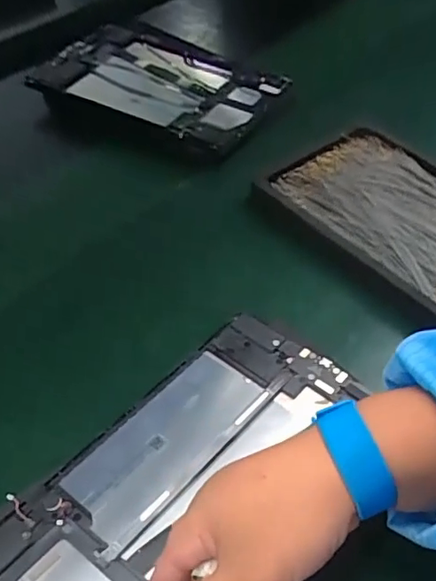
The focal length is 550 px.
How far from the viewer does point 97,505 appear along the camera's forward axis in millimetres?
299

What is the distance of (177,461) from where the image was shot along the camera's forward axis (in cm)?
31.7

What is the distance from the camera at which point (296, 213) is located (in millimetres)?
492

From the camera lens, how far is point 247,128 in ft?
1.921

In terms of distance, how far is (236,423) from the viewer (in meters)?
0.335

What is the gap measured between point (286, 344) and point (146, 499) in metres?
0.142

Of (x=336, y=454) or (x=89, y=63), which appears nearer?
(x=336, y=454)

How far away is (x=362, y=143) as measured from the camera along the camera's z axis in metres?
0.551

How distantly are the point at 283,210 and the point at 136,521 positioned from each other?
29.9 centimetres

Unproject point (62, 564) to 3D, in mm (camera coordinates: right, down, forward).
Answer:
(-83, 147, 277)

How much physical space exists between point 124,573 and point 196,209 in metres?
0.346

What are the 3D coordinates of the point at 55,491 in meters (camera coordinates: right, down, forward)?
(-0.092, 0.115, 0.305)

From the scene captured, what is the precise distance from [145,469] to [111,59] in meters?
0.505

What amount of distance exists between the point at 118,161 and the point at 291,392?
1.113ft

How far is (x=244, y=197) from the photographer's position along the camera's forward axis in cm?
52.8

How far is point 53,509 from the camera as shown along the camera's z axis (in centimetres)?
29.7

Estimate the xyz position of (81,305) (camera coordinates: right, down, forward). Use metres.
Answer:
(-0.115, 0.019, 0.492)

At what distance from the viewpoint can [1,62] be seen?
738 mm

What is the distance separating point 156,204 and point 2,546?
346 millimetres
